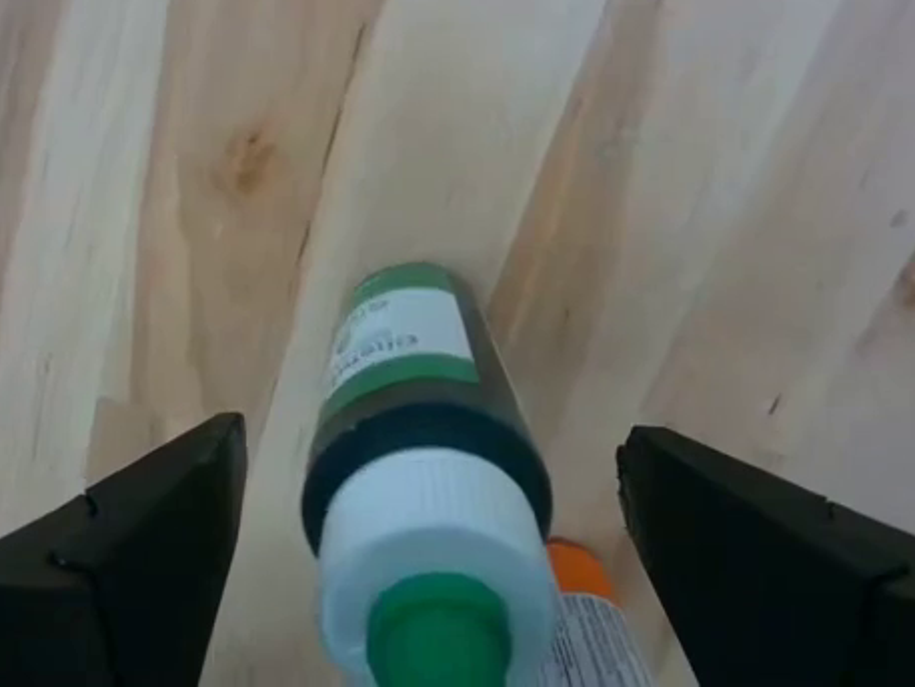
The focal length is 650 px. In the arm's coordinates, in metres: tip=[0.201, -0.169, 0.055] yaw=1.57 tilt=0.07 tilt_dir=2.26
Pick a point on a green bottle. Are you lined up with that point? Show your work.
Green bottle: pixel (415, 437)
Going straight down, the gripper lands at: (439, 446)
Error right in the picture ≈ -0.006 m
Error up in the picture ≈ 0.013 m
Picture right, in the arm's axes = (cos(yaw), sin(yaw)) = (cos(1.57), sin(1.57)) = (0.001, 1.000)
Picture up, in the arm's axes = (-sin(yaw), cos(yaw)) = (-1.000, 0.001)
Move = error right × picture right + error up × picture up = -0.006 × (0.001, 1.000) + 0.013 × (-1.000, 0.001) = (-0.013, -0.006) m
Goal = tip + move = (0.201, -0.169) + (-0.013, -0.006) = (0.188, -0.175) m
Distance to move = √((-0.013)² + (-0.006)²) = 0.014 m
Lined up (within 0.02 m)? 0.014 < 0.02, so yes
